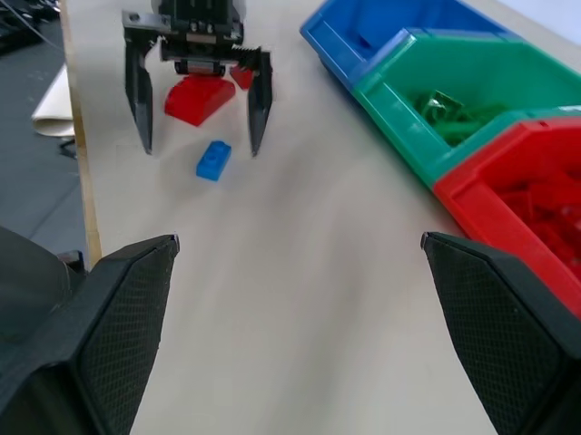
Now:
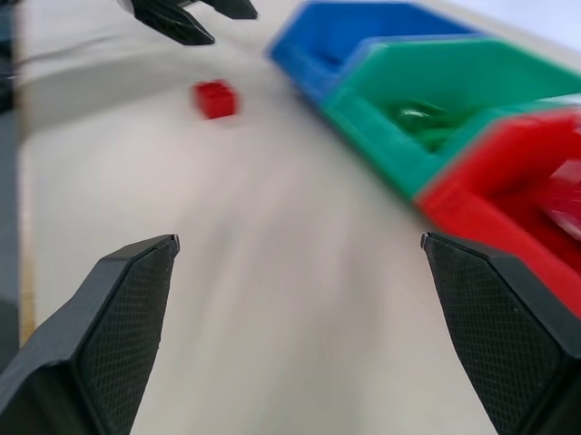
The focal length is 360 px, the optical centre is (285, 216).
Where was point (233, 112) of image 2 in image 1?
hidden
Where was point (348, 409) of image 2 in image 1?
[357, 356]
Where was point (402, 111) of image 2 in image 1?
[425, 102]
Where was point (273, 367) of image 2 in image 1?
[297, 317]
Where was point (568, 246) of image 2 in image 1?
[560, 241]
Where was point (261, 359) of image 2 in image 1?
[287, 310]
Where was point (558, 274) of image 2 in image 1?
[548, 263]
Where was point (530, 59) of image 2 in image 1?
[552, 65]
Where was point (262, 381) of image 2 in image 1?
[287, 328]
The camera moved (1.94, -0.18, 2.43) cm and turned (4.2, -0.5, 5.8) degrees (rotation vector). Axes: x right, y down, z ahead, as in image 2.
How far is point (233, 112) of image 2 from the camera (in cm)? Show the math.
Same point in image 1: hidden, so can't triangulate
Depth ~ 32.2 cm
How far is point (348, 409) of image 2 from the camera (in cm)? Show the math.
Same point in image 1: (357, 356)
Lens distortion: small
Corrected for the turn = (357, 356) rotated by (-4.2, 0.5, -5.8) degrees = (378, 379)
Disparity in x = 378 - 348 = 30 px
Pixels from centre = 378 - 285 = 93 px
Depth = (focal length * move right - pixels from centre * move ahead) / disparity = (360 * 1.94 - 93 * 2.43) / 30 = (698.4 - 225.99) / 30 = 472.41 / 30 = 15.7 cm
